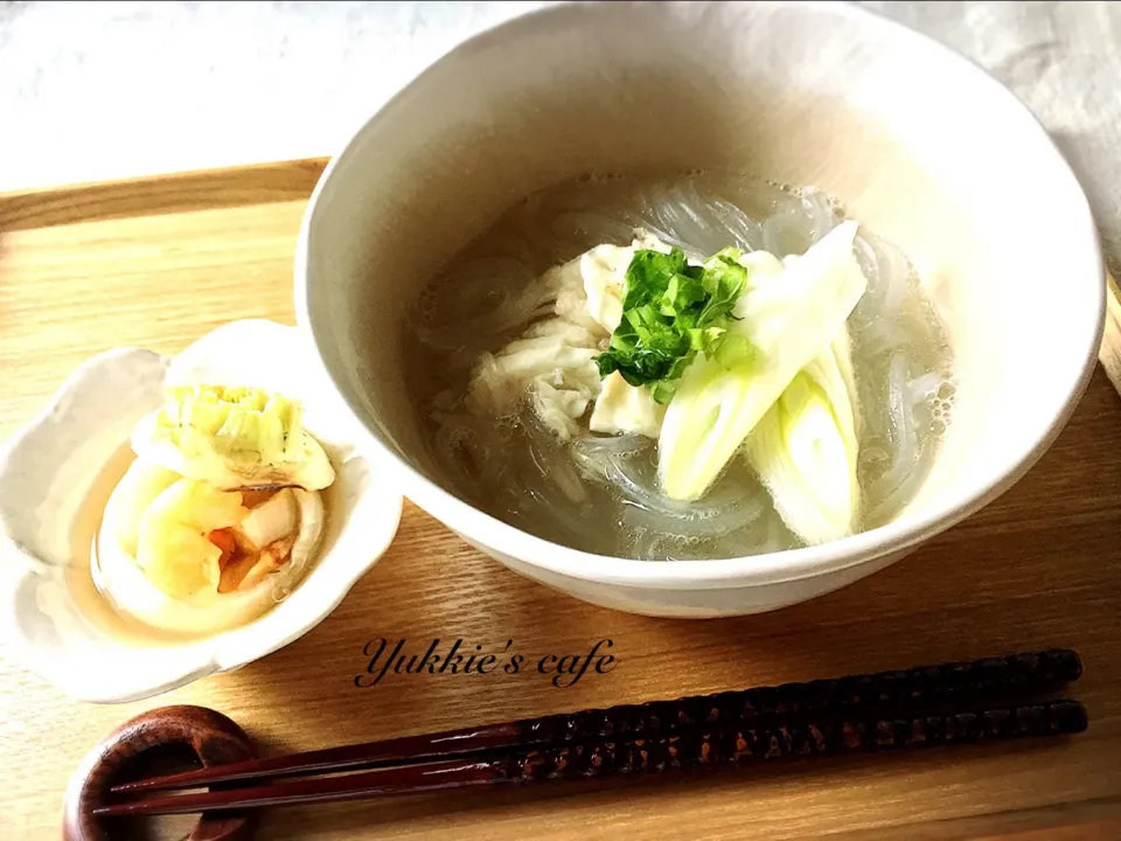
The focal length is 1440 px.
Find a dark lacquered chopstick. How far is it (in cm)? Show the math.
Position in the image: (640, 756)
Edges: (94, 812), (1081, 714)
Apparent size = √((1081 - 94)² + (812 - 714)²) = 992 px
Actual size ≈ 21.2 cm
Distance = focal length × actual size / apparent size = 1440 × 21.2 / 992 = 30.8 cm
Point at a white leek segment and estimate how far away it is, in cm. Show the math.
Position in the image: (767, 367)
Edges: (662, 488), (856, 224)
Apparent size = √((856 - 662)² + (488 - 224)²) = 328 px
Actual size ≈ 7.8 cm
Distance = focal length × actual size / apparent size = 1440 × 7.8 / 328 = 34.2 cm
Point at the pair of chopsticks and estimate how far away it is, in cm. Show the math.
Position in the image: (655, 734)
Edges: (95, 811), (1076, 678)
Apparent size = √((1076 - 95)² + (811 - 678)²) = 990 px
Actual size ≈ 21.3 cm
Distance = focal length × actual size / apparent size = 1440 × 21.3 / 990 = 31.0 cm
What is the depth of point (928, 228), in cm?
37.4
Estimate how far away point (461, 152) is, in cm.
37.4
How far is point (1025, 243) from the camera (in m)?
0.334
